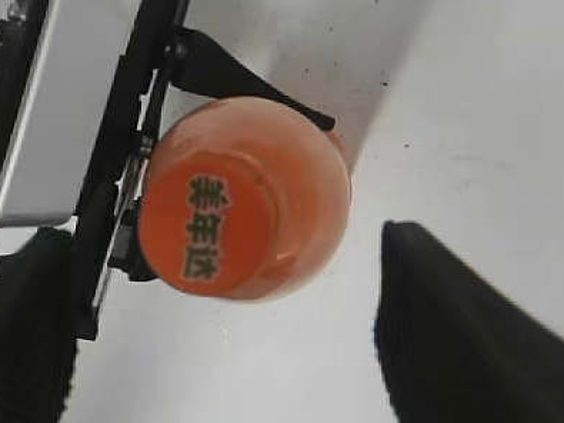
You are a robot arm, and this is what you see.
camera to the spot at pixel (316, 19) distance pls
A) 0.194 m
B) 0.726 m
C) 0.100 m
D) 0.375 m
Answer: D
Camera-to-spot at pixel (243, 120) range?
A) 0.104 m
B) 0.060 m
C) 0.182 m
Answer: C
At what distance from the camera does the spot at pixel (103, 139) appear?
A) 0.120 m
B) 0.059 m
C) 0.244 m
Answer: C
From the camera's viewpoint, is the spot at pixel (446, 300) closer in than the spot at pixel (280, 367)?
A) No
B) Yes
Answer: B
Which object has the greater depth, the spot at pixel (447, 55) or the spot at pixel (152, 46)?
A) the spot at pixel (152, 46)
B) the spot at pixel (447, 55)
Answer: B
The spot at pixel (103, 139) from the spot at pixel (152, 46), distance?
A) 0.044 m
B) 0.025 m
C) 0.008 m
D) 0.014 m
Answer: A
